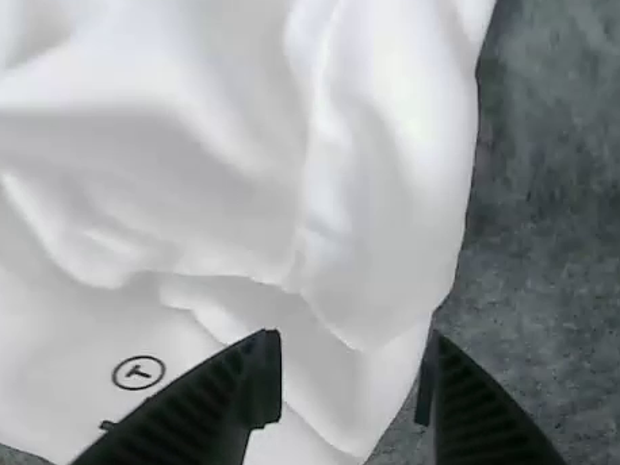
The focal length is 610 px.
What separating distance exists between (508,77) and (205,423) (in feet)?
0.409

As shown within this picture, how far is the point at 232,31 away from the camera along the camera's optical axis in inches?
6.51

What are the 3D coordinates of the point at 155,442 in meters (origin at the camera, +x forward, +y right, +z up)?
(0.095, -0.024, -0.033)

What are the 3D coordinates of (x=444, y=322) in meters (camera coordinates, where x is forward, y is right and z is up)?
(0.204, 0.045, -0.030)

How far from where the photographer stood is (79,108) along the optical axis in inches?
6.75

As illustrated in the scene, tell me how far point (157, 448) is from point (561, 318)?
15.1 cm

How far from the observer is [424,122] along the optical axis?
0.542ft

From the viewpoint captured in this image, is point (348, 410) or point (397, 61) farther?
point (348, 410)

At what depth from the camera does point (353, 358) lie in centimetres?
20.4

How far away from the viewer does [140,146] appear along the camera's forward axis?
0.572 ft

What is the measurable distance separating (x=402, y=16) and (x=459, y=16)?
1.5 centimetres

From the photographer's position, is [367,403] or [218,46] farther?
[367,403]

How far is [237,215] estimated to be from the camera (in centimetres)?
18.3

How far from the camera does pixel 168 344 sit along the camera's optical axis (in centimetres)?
19.3

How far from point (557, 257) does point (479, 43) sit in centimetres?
7.3

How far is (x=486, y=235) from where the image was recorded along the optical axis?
0.190 metres

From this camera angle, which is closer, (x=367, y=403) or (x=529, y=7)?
(x=529, y=7)

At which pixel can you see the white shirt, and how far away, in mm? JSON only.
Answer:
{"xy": [148, 129], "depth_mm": 172}
